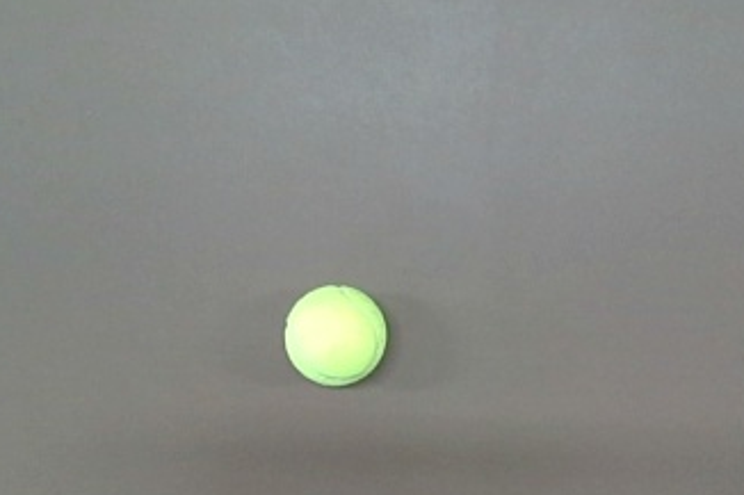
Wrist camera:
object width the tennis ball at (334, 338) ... 7 cm
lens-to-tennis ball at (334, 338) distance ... 56 cm
